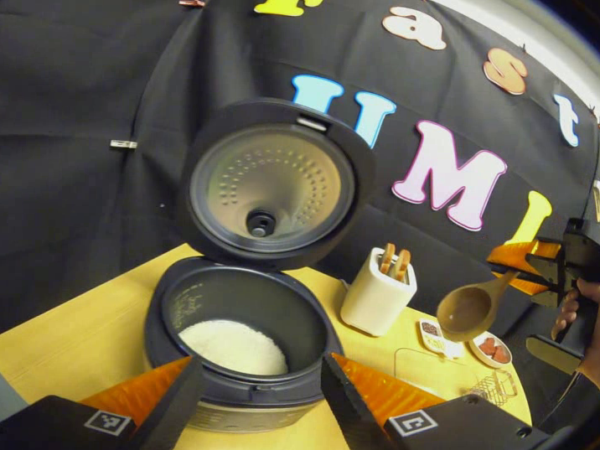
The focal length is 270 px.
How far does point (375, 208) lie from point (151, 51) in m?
1.012

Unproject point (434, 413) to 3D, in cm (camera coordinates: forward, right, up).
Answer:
(6.4, 5.3, -7.5)

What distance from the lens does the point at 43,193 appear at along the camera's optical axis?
1.638 ft

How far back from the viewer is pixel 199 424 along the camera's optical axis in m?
0.200

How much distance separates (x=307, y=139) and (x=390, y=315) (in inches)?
18.76

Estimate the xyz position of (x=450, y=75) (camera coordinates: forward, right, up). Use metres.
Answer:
(0.666, 0.534, 0.579)

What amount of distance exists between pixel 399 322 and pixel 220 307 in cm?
53.1

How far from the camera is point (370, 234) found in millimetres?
817

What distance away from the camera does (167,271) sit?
309 mm

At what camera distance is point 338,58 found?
734mm

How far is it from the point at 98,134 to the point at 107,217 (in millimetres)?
362

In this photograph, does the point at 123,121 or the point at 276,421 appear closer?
the point at 276,421

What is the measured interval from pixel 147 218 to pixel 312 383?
905 mm

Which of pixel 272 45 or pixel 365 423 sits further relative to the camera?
pixel 272 45

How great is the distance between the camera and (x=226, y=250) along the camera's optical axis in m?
0.365

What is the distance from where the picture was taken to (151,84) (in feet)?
2.477

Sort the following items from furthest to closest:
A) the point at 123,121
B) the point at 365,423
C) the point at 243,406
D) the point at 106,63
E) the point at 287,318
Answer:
the point at 123,121 → the point at 106,63 → the point at 287,318 → the point at 243,406 → the point at 365,423

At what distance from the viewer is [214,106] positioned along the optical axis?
0.798 meters

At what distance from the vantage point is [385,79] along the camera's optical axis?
723 millimetres

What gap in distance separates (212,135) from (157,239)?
80.3 centimetres

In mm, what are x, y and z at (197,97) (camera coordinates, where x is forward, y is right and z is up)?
(818, -353, 533)

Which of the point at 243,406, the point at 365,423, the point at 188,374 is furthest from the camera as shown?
the point at 243,406

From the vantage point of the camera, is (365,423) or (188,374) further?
(188,374)
